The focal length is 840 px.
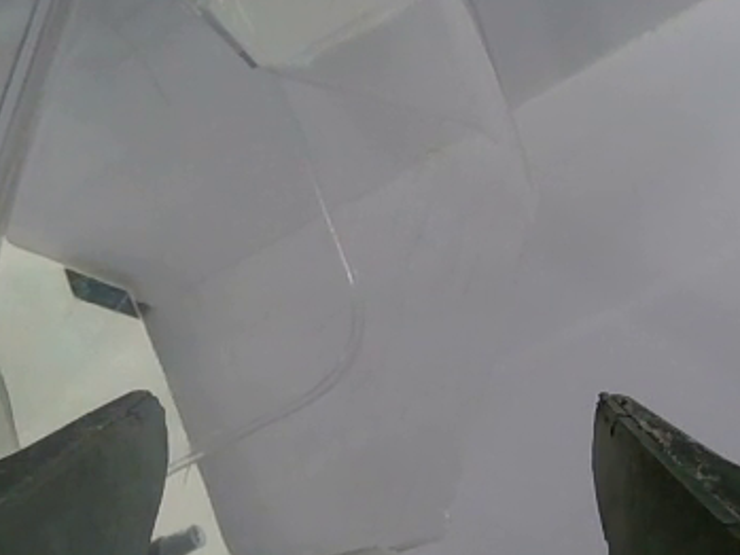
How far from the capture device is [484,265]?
0.84 meters

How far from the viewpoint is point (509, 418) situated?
0.80 meters

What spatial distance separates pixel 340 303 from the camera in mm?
885

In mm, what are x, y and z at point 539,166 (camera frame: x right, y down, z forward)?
(174, -113, 850)

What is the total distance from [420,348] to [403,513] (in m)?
0.17

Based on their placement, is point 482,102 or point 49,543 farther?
point 482,102

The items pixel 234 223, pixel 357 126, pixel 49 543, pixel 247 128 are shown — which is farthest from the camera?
pixel 234 223

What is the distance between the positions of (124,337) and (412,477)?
0.32 m

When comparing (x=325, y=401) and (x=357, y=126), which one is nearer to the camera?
(x=357, y=126)

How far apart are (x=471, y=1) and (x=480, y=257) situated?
25.7 centimetres

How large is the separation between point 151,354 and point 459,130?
396 mm

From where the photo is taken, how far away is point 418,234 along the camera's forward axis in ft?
2.87

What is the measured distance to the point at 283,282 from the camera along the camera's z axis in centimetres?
91.2

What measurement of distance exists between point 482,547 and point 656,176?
1.303 ft

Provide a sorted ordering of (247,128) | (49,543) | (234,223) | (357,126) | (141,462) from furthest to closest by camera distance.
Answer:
(234,223) > (357,126) > (247,128) > (141,462) > (49,543)

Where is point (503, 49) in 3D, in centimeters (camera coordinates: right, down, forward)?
(12.4, -21.1, 77.7)

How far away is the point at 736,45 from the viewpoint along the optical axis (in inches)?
31.75

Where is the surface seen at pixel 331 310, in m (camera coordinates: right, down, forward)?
(-0.040, 0.035, 0.886)

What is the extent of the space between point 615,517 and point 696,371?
684 millimetres

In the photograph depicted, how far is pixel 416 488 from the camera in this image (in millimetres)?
814

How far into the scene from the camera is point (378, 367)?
2.807 ft

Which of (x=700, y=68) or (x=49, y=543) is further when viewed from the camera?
(x=700, y=68)

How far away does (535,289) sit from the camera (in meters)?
0.82
